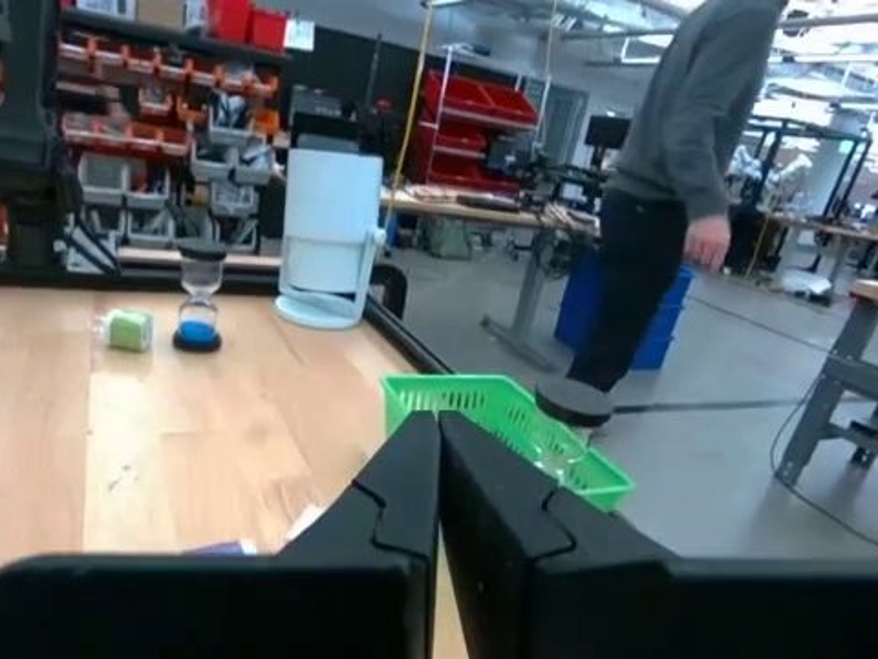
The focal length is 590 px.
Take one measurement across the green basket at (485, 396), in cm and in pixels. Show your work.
Real size ≈ 16.7 cm
Edges: (382, 382), (618, 466)
Size in pixels = √((618 - 382)² + (466 - 382)²) = 251 px
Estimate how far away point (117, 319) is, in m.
0.524
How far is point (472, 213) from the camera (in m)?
2.447
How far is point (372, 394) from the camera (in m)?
0.537
